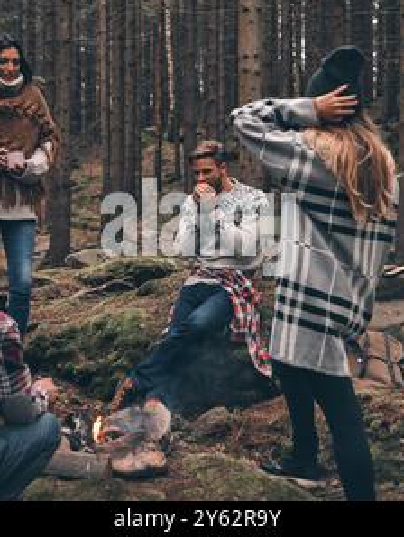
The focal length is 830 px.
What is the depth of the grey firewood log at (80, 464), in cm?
482.8
